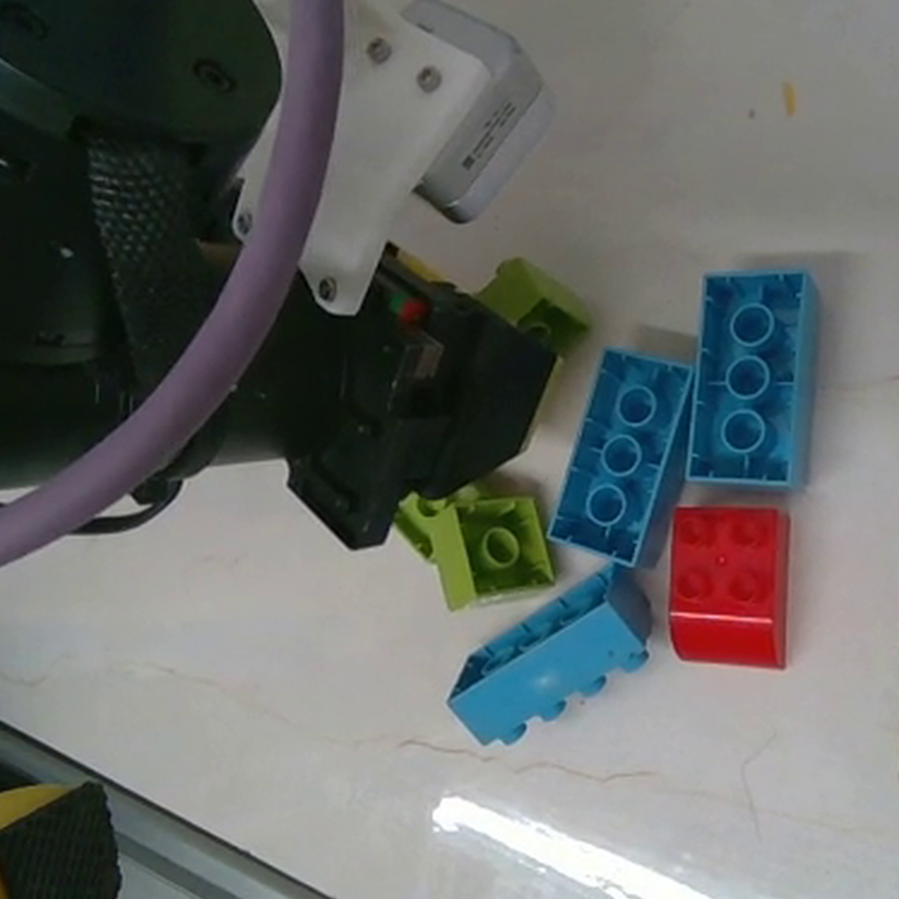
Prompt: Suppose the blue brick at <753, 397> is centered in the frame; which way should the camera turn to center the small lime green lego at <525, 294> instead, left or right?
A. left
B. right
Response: A.

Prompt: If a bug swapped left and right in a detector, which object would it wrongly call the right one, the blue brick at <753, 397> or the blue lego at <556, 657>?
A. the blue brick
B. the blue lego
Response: B.

